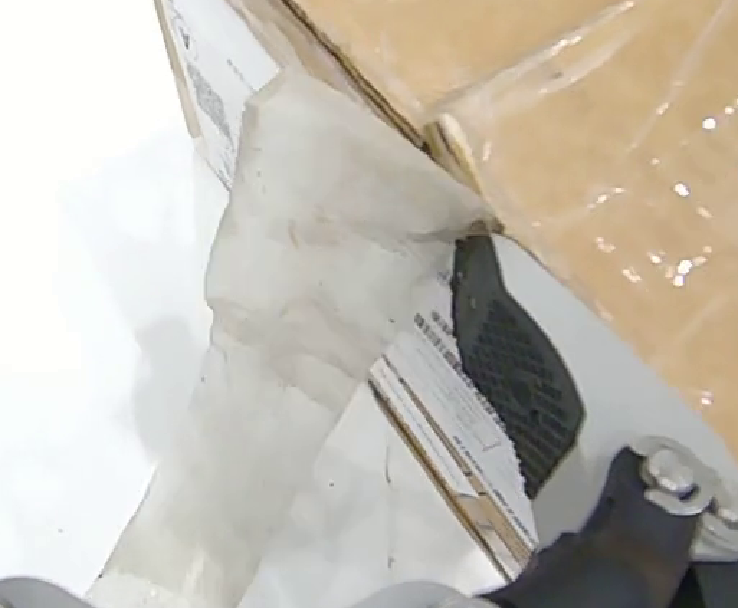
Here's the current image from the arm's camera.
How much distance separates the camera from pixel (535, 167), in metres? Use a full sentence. Pixel (535, 167) is at a depth of 0.131 m.
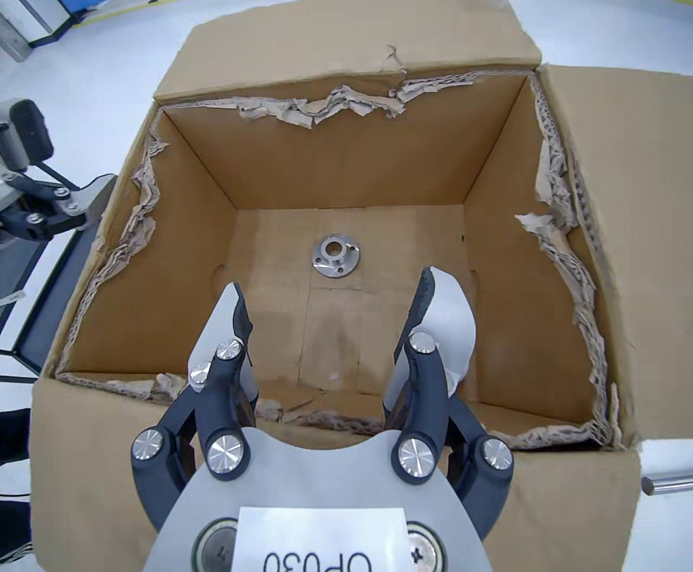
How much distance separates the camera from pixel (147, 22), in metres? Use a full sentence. Pixel (147, 22) is at a depth of 2.193 m.
